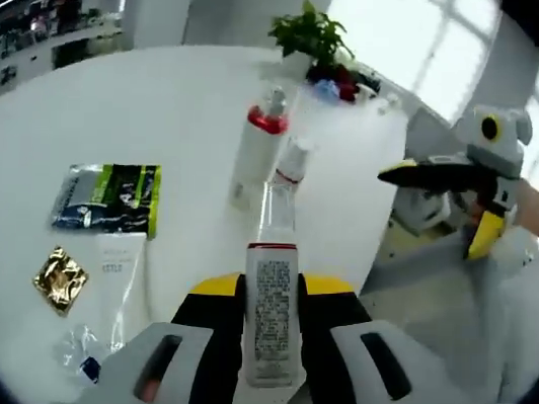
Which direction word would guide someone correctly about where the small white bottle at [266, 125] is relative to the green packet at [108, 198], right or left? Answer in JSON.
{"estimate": "right"}

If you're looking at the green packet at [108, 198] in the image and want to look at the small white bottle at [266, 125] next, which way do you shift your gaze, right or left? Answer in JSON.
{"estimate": "right"}

